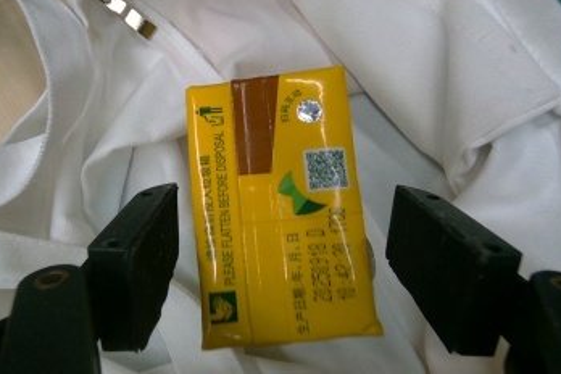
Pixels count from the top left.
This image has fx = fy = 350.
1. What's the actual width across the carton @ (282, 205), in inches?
Probably around 1.5 in.
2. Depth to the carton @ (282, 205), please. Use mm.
Somewhere near 80 mm.
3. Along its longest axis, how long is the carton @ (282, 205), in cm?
Around 6.2 cm, longest side.
